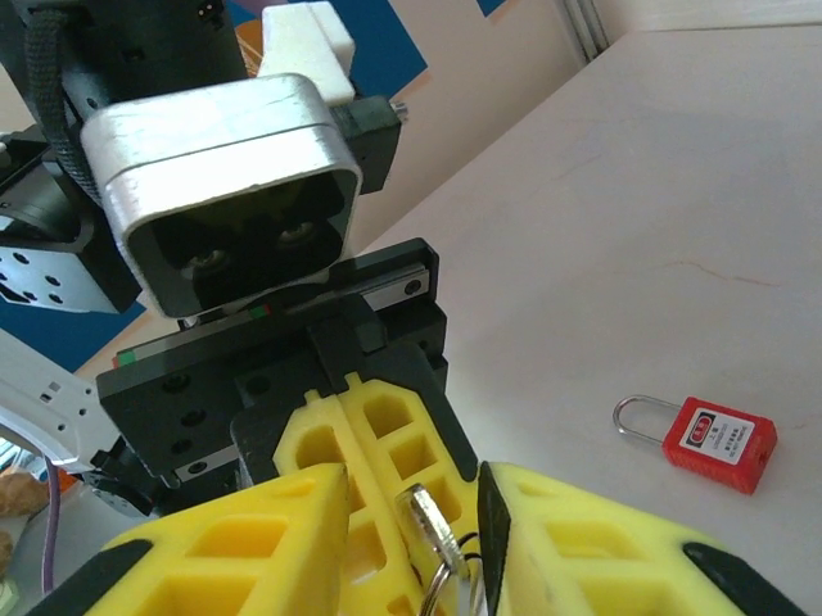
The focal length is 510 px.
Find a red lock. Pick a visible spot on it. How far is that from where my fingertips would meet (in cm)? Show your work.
Where the fingertips would meet: pixel (415, 488), depth ≈ 9.4 cm
Red lock: pixel (723, 443), depth ≈ 27.4 cm
Forward = object depth − fingertip depth = 27.4 − 9.4 = 18.0 cm
Right of the fingertips ≈ 17.1 cm
Down from the fingertips ≈ 4.1 cm
Distance = √(forward² + right² + down²) = √(18.0² + 17.1² + 4.1²) = 25.2 cm
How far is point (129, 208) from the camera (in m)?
0.076
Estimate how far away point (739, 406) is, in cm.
30.1
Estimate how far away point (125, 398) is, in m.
0.118
